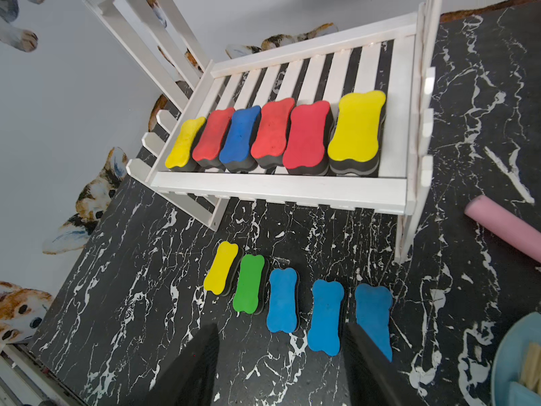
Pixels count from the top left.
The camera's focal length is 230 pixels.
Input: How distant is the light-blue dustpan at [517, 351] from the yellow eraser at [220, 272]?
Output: 33 cm.
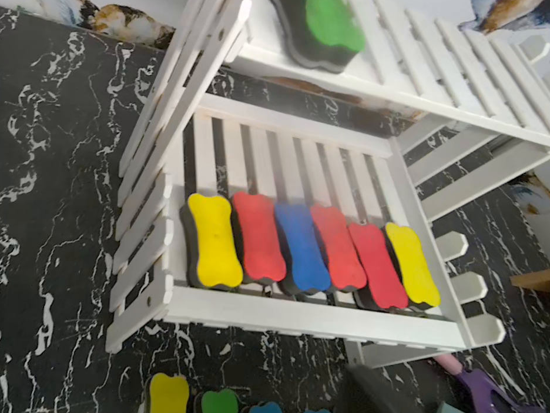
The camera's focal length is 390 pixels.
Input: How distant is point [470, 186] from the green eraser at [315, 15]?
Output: 26 cm.
